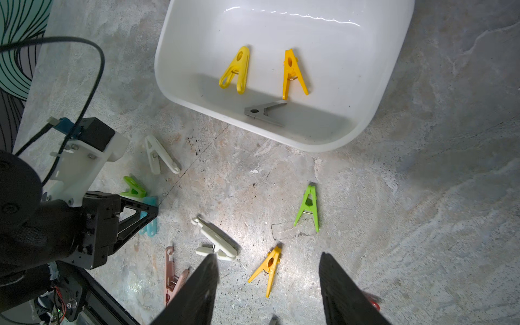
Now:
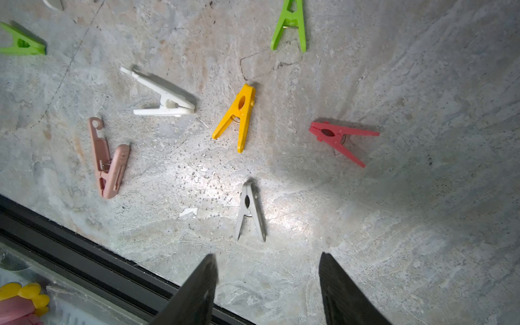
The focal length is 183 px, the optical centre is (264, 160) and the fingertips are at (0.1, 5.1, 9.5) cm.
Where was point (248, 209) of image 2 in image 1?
out of view
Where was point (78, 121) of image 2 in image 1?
[157, 243]
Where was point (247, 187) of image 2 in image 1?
out of view
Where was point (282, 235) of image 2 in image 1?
out of view
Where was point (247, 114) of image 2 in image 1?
[274, 270]
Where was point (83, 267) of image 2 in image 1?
out of view
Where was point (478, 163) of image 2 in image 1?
out of view
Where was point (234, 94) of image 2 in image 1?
[265, 248]
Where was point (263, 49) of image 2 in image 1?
[288, 220]
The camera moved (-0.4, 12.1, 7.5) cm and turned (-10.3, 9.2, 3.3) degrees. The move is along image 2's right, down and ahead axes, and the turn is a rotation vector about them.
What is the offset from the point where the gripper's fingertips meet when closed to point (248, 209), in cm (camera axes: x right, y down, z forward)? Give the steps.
In image 1: out of view, so can't triangulate
Depth: about 17.9 cm
Right of the camera: about -1.6 cm
Down from the camera: about 4.5 cm
From the fingertips = (right, down, depth) - fingertips = (-1.6, 4.5, 17.9) - (0.1, 5.1, 9.5) = (-1.7, -0.6, 8.4) cm
Between the fingers? no
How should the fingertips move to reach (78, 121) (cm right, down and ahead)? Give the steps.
In image 1: (157, 243)
Lens distortion: small, but non-square pixels can throw off triangulation
Depth: about 19.7 cm
Right of the camera: about -20.1 cm
Down from the camera: about -3.9 cm
From the fingertips = (right, down, depth) - fingertips = (-20.1, -3.9, 19.7) - (0.1, 5.1, 9.5) = (-20.2, -9.0, 10.2) cm
Between the fingers? no
